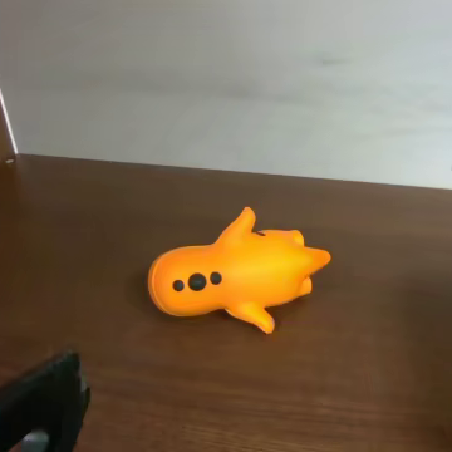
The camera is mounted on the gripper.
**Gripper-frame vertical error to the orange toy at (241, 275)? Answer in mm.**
Down 104 mm.

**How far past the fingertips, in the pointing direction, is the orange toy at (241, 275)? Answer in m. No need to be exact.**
0.20 m.

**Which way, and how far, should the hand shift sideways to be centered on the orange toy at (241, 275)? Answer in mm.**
Left 33 mm.

